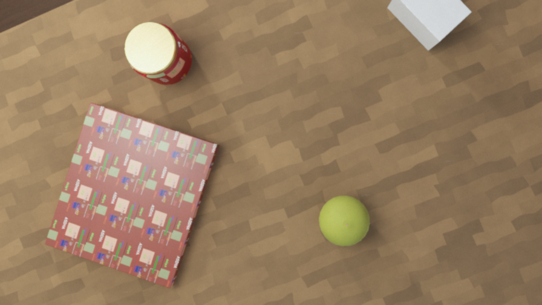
how far apart the surface at (113, 201) and the jar at pixel (158, 53)
A. 90 cm
B. 40 cm
C. 60 cm
D. 27 cm
Answer: D
how far apart the surface at (328, 252) and the box at pixel (132, 195)
A. 22 cm
B. 35 cm
Answer: B
how far apart the surface at (254, 293) and the surface at (233, 29)
A. 94 cm
B. 46 cm
C. 192 cm
Answer: B
how far apart the surface at (226, 10) and the surface at (154, 147)
A. 45 cm
B. 27 cm
C. 16 cm
Answer: B
From the camera, how far is the jar at pixel (158, 53)?
A. 116 cm
B. 73 cm
Answer: B
